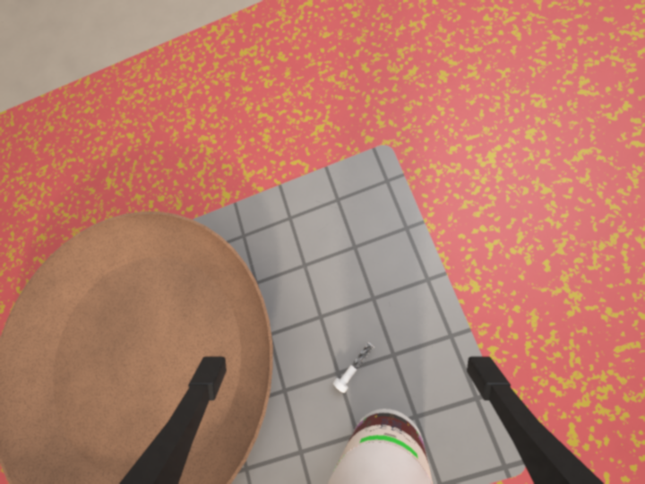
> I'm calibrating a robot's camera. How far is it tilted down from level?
Approx. 72°.
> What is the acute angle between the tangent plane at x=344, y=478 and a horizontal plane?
Approx. 66°.
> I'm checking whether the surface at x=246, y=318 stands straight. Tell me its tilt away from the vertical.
Approx. 59°.
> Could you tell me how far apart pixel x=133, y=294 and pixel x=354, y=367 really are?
Approx. 8.4 in.
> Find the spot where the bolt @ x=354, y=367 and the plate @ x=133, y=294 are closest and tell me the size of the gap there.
Approx. 1.9 in.
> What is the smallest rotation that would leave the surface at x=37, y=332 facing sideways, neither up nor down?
Approx. 57°.
